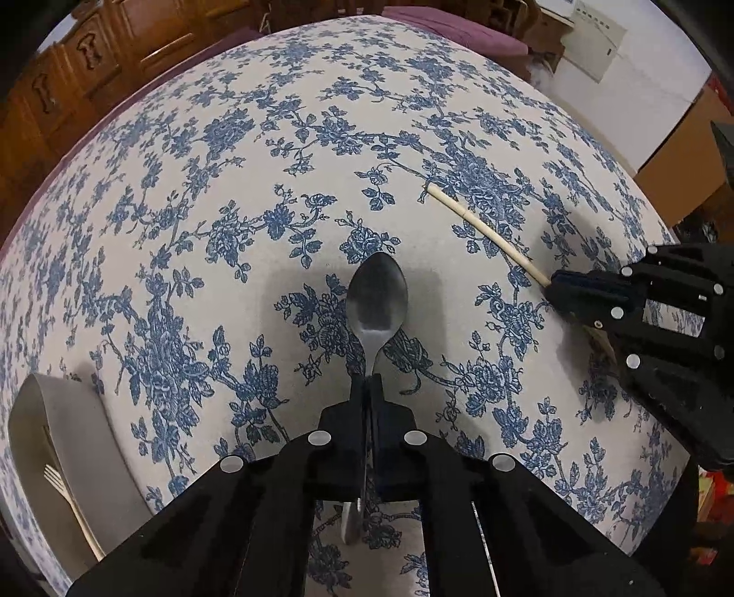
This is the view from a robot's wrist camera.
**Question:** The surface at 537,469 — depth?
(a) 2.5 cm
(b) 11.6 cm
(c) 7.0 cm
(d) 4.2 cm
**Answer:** (b)

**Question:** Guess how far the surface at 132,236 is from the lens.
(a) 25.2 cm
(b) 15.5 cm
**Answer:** (b)

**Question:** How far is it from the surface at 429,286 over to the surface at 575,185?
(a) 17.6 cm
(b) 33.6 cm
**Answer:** (a)

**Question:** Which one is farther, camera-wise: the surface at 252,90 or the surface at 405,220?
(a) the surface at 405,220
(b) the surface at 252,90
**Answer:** (b)

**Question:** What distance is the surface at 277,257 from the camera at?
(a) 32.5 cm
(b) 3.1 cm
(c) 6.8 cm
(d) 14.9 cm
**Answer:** (d)

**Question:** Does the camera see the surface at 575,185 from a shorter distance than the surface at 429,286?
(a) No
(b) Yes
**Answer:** (a)

